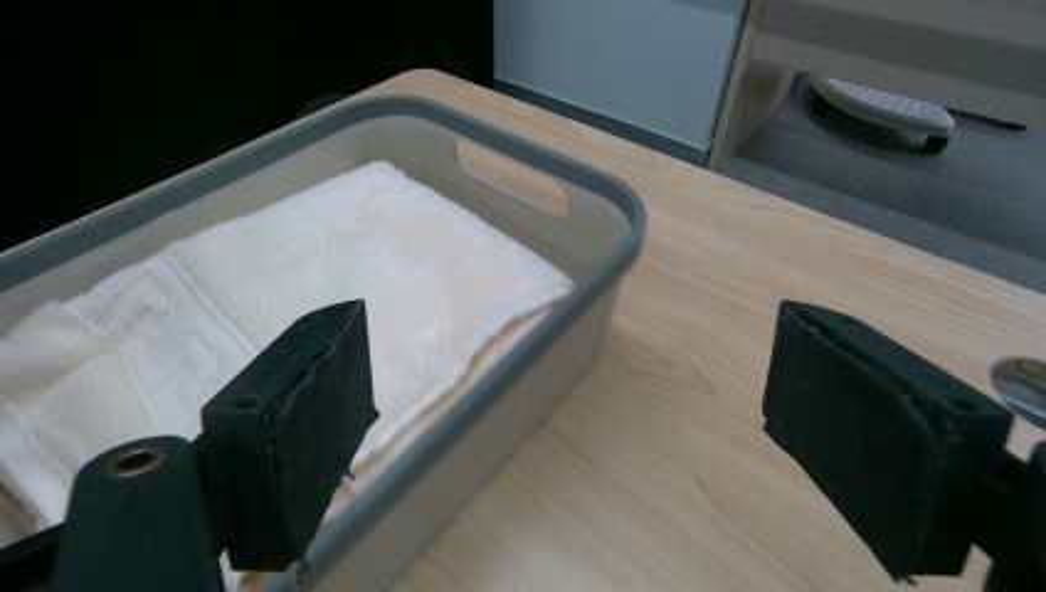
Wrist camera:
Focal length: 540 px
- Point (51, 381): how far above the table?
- 5.7 centimeters.
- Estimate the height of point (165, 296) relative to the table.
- 6.6 centimeters.
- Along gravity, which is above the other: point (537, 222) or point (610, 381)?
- Point (537, 222).
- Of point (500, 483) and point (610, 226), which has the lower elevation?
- Point (500, 483).
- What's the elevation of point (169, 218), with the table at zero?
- 7.8 centimeters.
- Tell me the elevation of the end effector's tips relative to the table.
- 14.6 centimeters.
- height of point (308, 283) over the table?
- 6.2 centimeters.
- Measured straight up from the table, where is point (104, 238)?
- 8.2 centimeters.
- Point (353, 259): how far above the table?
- 6.2 centimeters.
